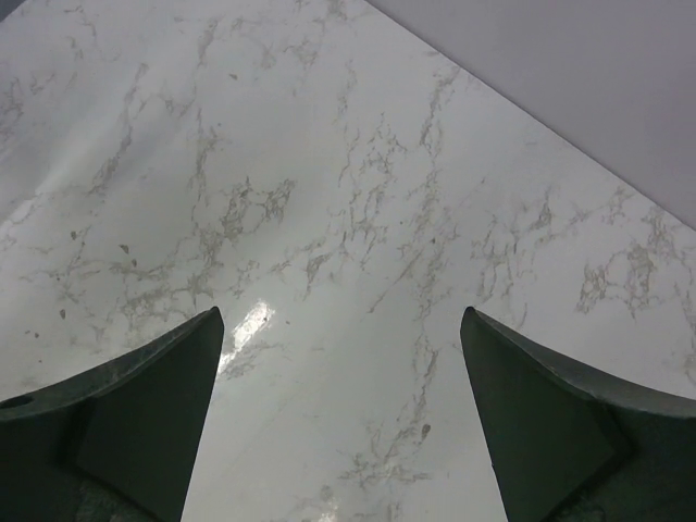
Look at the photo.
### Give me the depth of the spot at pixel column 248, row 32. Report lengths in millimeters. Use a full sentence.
The depth of the spot at pixel column 248, row 32 is 500mm.

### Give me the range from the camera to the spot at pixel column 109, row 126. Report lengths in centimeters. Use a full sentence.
The estimated depth of the spot at pixel column 109, row 126 from the camera is 48.6cm.

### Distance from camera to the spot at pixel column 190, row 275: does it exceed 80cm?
no

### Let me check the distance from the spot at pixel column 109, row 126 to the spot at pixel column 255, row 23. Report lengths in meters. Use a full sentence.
The distance of the spot at pixel column 109, row 126 from the spot at pixel column 255, row 23 is about 0.209m.

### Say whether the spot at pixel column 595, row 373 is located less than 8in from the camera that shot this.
yes

